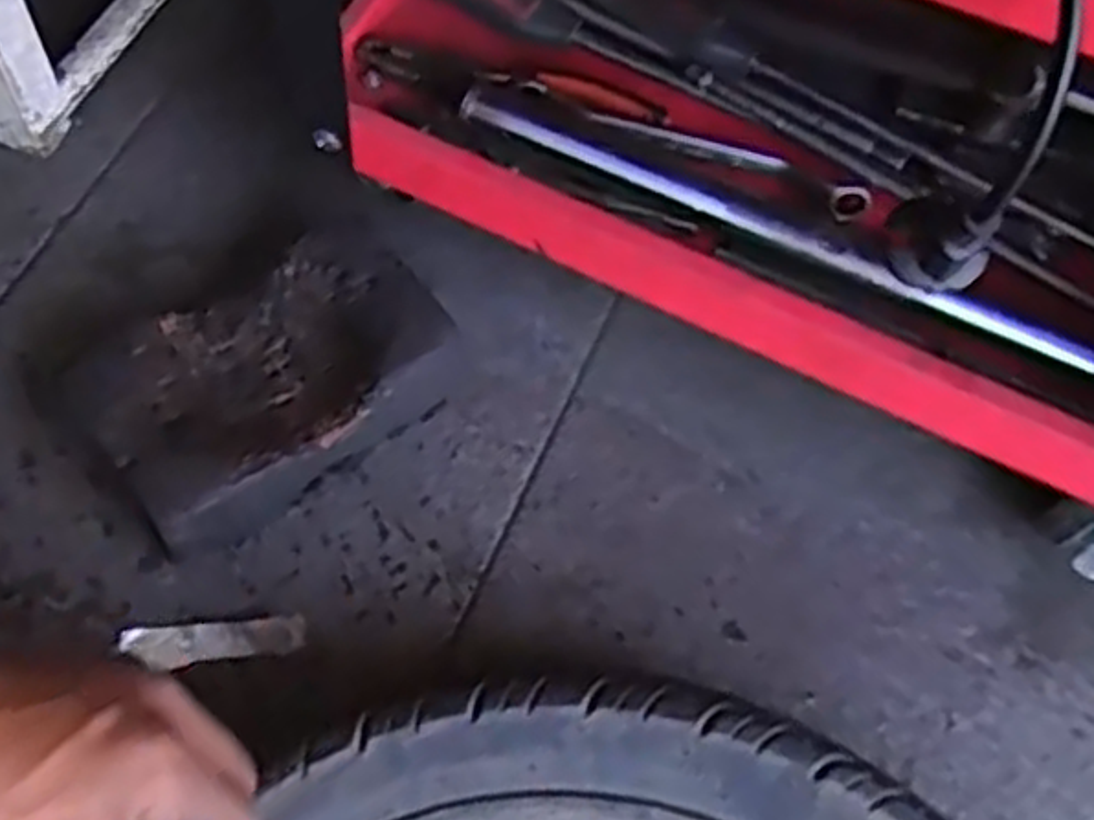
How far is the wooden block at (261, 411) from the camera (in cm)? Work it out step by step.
Edges: (117, 476), (416, 274)
Physical size ~ 18.0 cm
Size in pixels = sqrt((416 - 117)**2 + (476 - 274)**2) = 361 px
Focal length ~ 1160 px
Distance from the camera = focal length * physical size / size in pixels = 1160 * 18.0 / 361 = 57.8 cm
